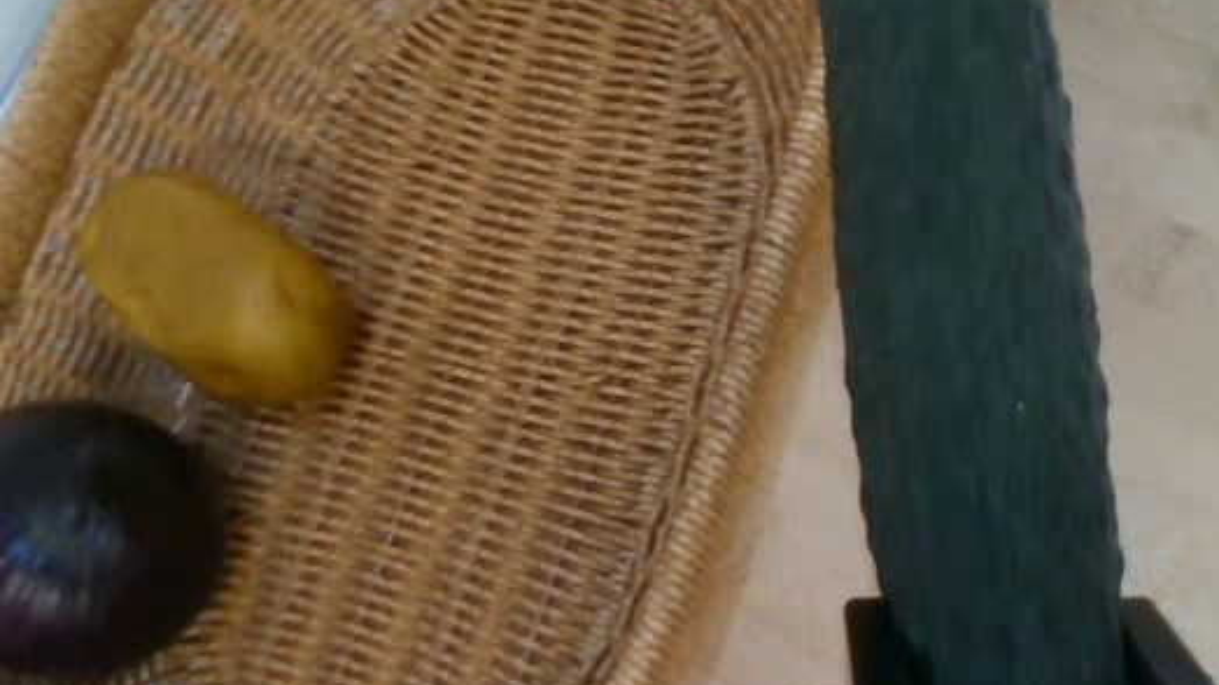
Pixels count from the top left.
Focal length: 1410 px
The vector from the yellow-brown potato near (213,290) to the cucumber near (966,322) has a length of 302 mm.
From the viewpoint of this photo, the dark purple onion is 384 mm away.
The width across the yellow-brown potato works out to 49 mm.
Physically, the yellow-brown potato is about 88 mm in length.
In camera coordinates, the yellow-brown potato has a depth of 402 mm.
